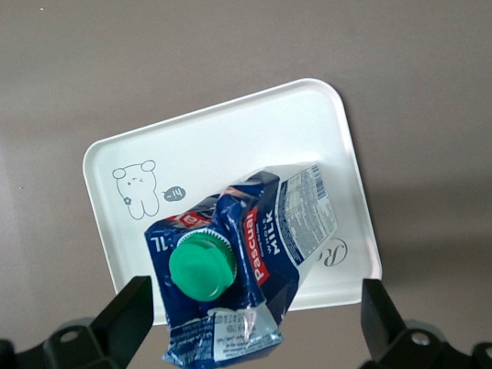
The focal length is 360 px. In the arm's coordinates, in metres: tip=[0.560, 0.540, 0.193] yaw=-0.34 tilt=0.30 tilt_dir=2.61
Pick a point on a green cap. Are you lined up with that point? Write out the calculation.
Green cap: at (203, 267)
Where the gripper would land: (260, 287)
Offset right in the image ≈ -0.027 m
Offset up in the image ≈ 0.010 m
Image right, in the arm's axes = (cos(yaw), sin(yaw)) = (cos(-0.34), sin(-0.34)) = (0.943, -0.333)
Image up, in the arm's axes = (-sin(yaw), cos(yaw)) = (0.333, 0.943)
Move = offset right × image right + offset up × image up = -0.027 × (0.943, -0.333) + 0.010 × (0.333, 0.943) = (-0.022, 0.018) m
Target = tip + move = (0.560, 0.540) + (-0.022, 0.018) = (0.538, 0.558) m
Length of the move = √((-0.022)² + 0.018²) = 0.028 m
Lined up (within 0.02 m)? 0.028 ≥ 0.02, so no
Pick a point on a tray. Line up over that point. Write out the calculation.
Tray: at (178, 161)
Where the gripper would land: (260, 287)
Offset right in the image ≈ -0.164 m
Offset up in the image ≈ 0.045 m
Image right, in the arm's axes = (cos(yaw), sin(yaw)) = (cos(-0.34), sin(-0.34)) = (0.943, -0.333)
Image up, in the arm's axes = (-sin(yaw), cos(yaw)) = (0.333, 0.943)
Move = offset right × image right + offset up × image up = -0.164 × (0.943, -0.333) + 0.045 × (0.333, 0.943) = (-0.140, 0.097) m
Target = tip + move = (0.560, 0.540) + (-0.140, 0.097) = (0.420, 0.637) m
Length of the move = √((-0.140)² + 0.097²) = 0.170 m
Lined up already (within 0.02 m)? 0.170 ≥ 0.02, so no
